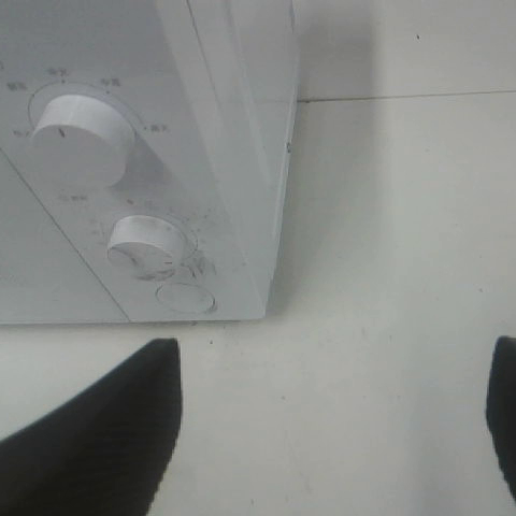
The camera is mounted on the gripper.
[request] From the fingertips, how far forward (along the gripper axis) is the round button seen at (83, 140)?
A: 0.066 meters
B: 0.116 meters
[reply] B: 0.116 meters
[request] In order to align with the round button seen at (83, 140), should the arm translate left or right?
A: left
B: right
[reply] A: left
